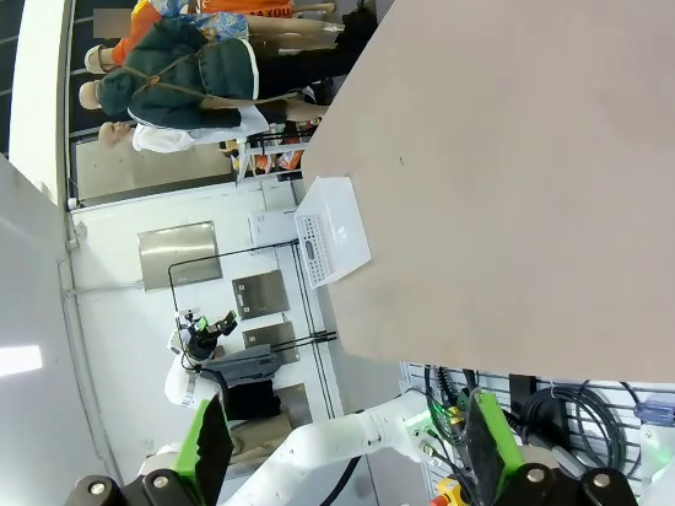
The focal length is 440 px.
**Check whether the basket at 333,245 lies at a greater depth than the spot at 33,313.**
no

**Check whether the spot at 28,302 lies at a greater depth than the spot at 155,440.**
no

**Check whether the spot at 659,284 lies at a greater depth than the spot at 146,339.**
no

